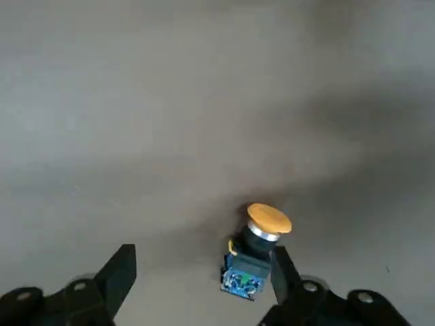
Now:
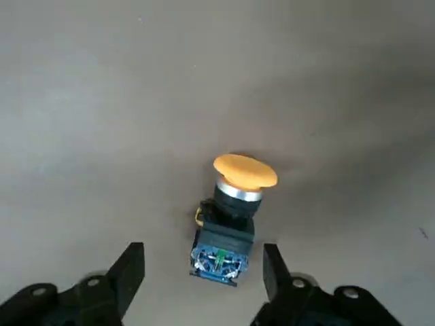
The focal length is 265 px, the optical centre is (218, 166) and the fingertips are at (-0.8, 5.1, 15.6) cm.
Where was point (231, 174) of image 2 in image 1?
[259, 219]
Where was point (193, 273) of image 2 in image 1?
[222, 289]
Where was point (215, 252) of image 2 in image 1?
[241, 274]
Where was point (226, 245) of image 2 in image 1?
[250, 270]
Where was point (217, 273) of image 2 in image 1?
[240, 290]
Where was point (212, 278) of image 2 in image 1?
[236, 294]
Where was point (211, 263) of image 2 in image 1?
[237, 282]
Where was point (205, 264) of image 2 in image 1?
[232, 283]
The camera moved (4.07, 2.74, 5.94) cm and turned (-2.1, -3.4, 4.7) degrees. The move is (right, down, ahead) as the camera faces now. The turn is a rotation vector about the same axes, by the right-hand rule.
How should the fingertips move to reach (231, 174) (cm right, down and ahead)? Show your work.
In image 1: (259, 219)
Lens distortion: small
Without the rotation = (259, 219) rotated by (2.1, 3.4, -4.7) degrees = (279, 205)
Shift in x = 279 − 231 = 48 px
Pixels from centre = 279 − 218 = 61 px
Depth = (focal length × move right − pixels from centre × move ahead) ÷ shift = (265 × 4.07 − 61 × 5.94) ÷ 48 = (1078.55 − 362.34) ÷ 48 = 716.21 ÷ 48 = 14.9 cm
Right of the camera = (x − centre x) × depth ÷ focal length = (231 − 218) × 14.9 ÷ 265 = 0.7 cm
Down from the camera = (y − centre y) × depth ÷ focal length = (174 − 166) × 14.9 ÷ 265 = 0.4 cm
Offset = (right, down, depth) − fingertips = (0.7, 0.4, 14.9) − (-0.8, 5.1, 15.6) = (1.5, -4.7, -0.7) cm
Between the fingers? no
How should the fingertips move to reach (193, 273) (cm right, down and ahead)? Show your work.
In image 1: (222, 289)
Lens distortion: small
Without the rotation = (222, 289) rotated by (2.1, 3.4, -4.7) degrees = (247, 276)
Shift in x = 247 − 193 = 54 px
Pixels from centre = 247 − 218 = 29 px
Depth = (focal length × move right − pixels from centre × move ahead) ÷ shift = (265 × 4.07 − 29 × 5.94) ÷ 54 = (1078.55 − 172.26) ÷ 54 = 906.29 ÷ 54 = 16.8 cm
Right of the camera = (x − centre x) × depth ÷ focal length = (193 − 218) × 16.8 ÷ 265 = -1.6 cm
Down from the camera = (y − centre y) × depth ÷ focal length = (273 − 166) × 16.8 ÷ 265 = 6.8 cm
Offset = (right, down, depth) − fingertips = (-1.6, 6.8, 16.8) − (-0.8, 5.1, 15.6) = (-0.8, 1.7, 1.2) cm
Between the fingers? no
